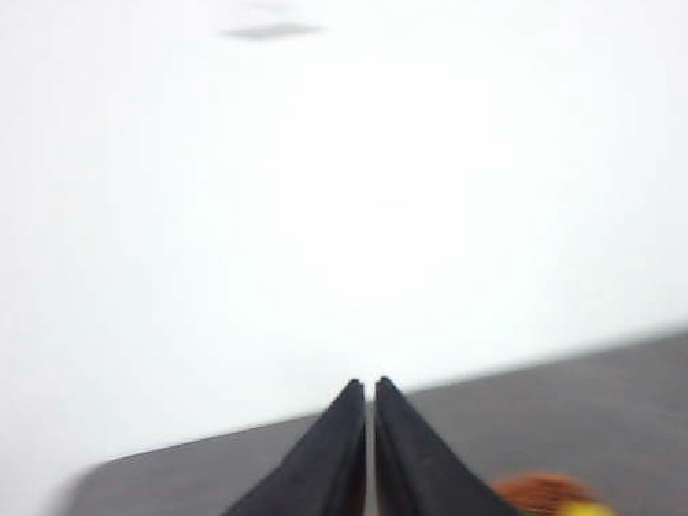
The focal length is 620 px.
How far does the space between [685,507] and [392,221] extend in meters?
0.414

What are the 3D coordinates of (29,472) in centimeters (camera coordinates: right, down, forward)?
(-36.5, 25.1, 74.9)

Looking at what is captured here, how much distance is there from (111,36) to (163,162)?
0.134 meters

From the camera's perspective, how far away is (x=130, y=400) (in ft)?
2.446

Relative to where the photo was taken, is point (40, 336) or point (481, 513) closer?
point (481, 513)

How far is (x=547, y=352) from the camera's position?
0.836 m

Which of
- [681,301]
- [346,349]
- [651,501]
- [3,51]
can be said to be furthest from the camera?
[681,301]

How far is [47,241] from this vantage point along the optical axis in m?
0.682

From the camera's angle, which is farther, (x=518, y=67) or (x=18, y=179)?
(x=518, y=67)

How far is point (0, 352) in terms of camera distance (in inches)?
27.68

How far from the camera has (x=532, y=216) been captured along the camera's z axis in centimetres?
77.3

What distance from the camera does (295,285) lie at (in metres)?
0.743

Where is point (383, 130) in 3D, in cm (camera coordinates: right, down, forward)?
(4.5, -14.7, 71.4)

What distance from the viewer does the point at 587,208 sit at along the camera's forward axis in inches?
30.80

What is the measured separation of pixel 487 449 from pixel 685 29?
56.0cm

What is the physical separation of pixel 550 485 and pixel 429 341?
0.290m

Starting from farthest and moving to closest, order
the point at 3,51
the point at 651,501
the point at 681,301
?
the point at 681,301 → the point at 3,51 → the point at 651,501

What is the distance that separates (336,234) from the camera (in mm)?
736

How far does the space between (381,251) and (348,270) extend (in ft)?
0.151

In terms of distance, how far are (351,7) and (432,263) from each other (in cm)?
31.2

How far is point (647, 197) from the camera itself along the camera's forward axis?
2.606ft

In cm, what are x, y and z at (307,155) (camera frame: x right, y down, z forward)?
(-4.1, -11.7, 70.7)

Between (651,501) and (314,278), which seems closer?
(651,501)
